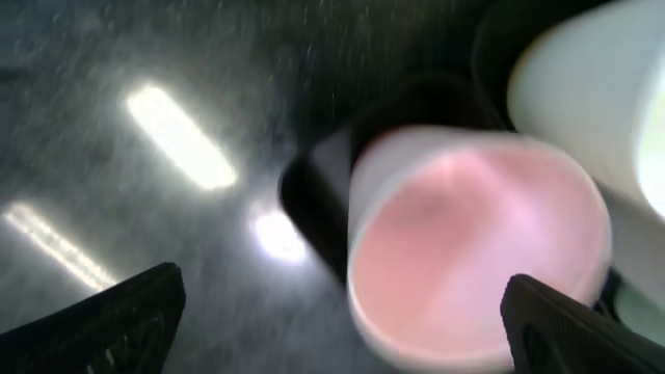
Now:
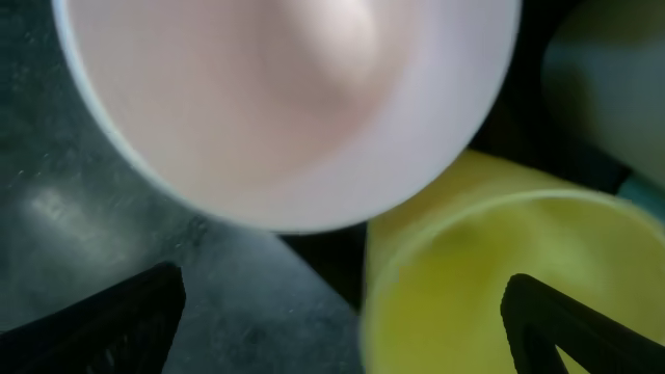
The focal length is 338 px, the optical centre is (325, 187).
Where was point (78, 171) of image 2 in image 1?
[200, 266]
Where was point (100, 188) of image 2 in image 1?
[216, 279]
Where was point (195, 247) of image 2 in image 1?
[287, 327]
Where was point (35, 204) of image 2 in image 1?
hidden
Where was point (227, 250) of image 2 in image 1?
[313, 329]
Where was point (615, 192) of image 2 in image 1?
[621, 289]
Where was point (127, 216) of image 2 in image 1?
[234, 301]
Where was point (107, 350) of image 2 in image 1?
on the gripper
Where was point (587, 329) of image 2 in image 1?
on the gripper
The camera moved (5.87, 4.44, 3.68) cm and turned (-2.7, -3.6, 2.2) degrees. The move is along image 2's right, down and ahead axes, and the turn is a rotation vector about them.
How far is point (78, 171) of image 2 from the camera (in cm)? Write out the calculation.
Match in image 1: (200, 266)
Lens distortion: small
With the camera's turn undone = (200, 266) rotated by (2.7, 3.6, -2.2) degrees = (227, 252)
Shift in x = 227 − 78 = 149 px
Pixels from centre = 227 − 325 = -98 px
Depth = (focal length × move right − pixels from centre × move ahead) ÷ shift = (338 × 5.87 − (-98) × 3.68) ÷ 149 = (1984.06 − (-360.64)) ÷ 149 = 2344.7 ÷ 149 = 15.7 cm
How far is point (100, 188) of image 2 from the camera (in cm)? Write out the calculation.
Match in image 1: (216, 279)
Lens distortion: small
With the camera's turn undone = (216, 279) rotated by (2.7, 3.6, -2.2) degrees = (243, 264)
Shift in x = 243 − 100 = 143 px
Pixels from centre = 243 − 325 = -82 px
Depth = (focal length × move right − pixels from centre × move ahead) ÷ shift = (338 × 5.87 − (-82) × 3.68) ÷ 143 = (1984.06 − (-301.76)) ÷ 143 = 2285.82 ÷ 143 = 16.0 cm
